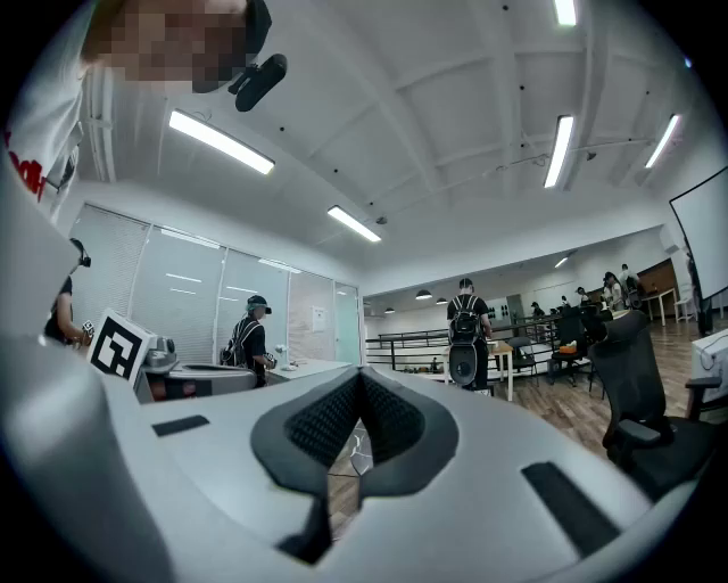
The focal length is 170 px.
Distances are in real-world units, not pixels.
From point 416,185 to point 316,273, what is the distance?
8.704 ft

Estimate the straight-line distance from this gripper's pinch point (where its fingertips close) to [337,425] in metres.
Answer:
0.038

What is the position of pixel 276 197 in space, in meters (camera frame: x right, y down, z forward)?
(-1.587, -1.610, 2.767)

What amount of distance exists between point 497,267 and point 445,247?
1165 millimetres

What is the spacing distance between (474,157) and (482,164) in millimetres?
245

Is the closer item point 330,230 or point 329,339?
point 329,339

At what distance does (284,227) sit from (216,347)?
2.373 metres

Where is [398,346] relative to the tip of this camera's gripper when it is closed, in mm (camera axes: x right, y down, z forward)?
(903, 1507, 4043)

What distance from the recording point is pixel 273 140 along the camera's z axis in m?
1.773

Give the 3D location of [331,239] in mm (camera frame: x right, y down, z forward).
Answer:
(-756, -1084, 3984)

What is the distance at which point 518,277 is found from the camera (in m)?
3.676

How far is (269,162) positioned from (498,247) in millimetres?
3985

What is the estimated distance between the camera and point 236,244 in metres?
2.252

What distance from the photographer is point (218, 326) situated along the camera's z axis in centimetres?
184.3

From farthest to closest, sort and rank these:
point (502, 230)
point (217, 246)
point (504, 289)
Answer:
1. point (504, 289)
2. point (502, 230)
3. point (217, 246)

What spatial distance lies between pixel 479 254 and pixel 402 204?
6.314 ft

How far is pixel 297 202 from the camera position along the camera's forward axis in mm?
2952

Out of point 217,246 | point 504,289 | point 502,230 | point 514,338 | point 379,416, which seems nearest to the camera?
point 379,416

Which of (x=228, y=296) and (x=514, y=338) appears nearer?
(x=228, y=296)

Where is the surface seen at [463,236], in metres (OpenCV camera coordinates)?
(2.158, -1.051, 3.318)

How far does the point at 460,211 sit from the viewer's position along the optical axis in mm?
3407

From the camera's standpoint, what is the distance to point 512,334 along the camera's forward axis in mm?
3153

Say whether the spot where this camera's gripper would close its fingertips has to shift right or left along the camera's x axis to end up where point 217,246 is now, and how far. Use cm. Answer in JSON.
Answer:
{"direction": "left", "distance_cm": 208.9}

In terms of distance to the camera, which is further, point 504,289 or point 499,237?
point 504,289

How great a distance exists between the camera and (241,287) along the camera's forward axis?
2.218 metres

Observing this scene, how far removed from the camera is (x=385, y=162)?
2497 millimetres

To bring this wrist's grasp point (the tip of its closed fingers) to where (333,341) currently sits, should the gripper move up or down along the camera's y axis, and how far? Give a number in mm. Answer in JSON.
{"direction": "down", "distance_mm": 1110}
